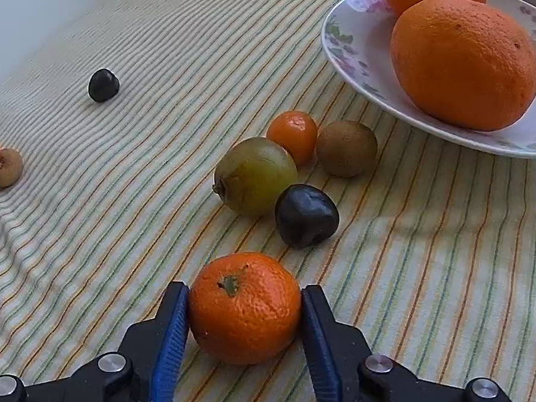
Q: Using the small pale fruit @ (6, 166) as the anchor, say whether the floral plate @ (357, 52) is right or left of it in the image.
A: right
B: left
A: A
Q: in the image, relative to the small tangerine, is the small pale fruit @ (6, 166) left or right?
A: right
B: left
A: B
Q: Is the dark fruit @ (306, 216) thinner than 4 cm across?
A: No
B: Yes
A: B
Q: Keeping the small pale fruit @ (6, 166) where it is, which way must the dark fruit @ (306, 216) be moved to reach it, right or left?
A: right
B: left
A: B
